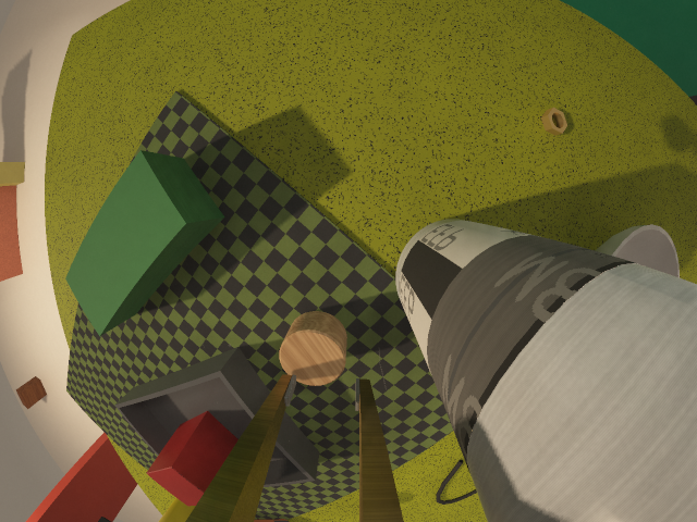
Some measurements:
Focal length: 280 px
Question: From where this photo was taken, how far away is the block at (139, 237)? Give it in meters. A rough figure will do. Digits only.
Answer: 0.12

Question: Quick one: the tray at (222, 407) or the spot at pixel (445, 13), which is farther out from the camera?
Answer: tray at (222, 407)

Question: Tell me how far it is between the bottle at (558, 373) and the block at (139, 237). Give it in meters. A rough figure will do. Digits only.
Answer: 0.17

Question: Would you say the spot at pixel (312, 45) lies more than 0.06 m from where the camera is? (yes/no)
Answer: yes

Question: Distance, the nut at (558, 119) to the cylinder at (315, 348)? Give it in meters. A rough figure will do. Digits only.
Answer: 0.21

Question: Estimate the distance between the camera and the cylinder at (315, 348). Give it in meters. A rough figure will do. Digits only.
Answer: 0.14

